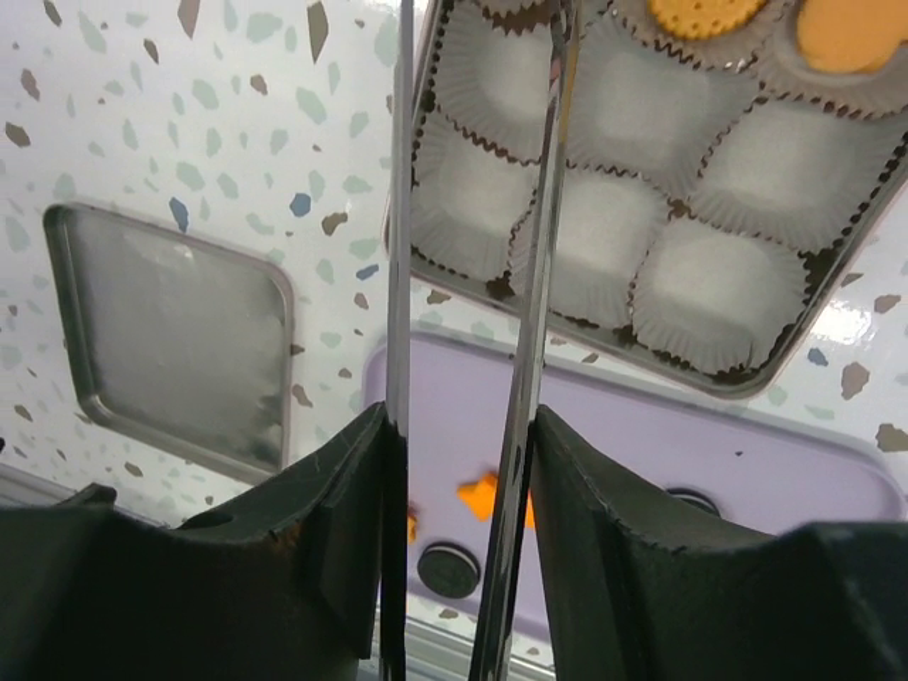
Query: From the camera's view, to sweep the orange fish cookie at [846, 36] away from the gripper, do you sweep to the right?
Result: yes
Query: If the robot turned its wrist camera as little as possible so that the orange fish cookie at [846, 36] ended up dead centre, would it turn left or right?
Result: right
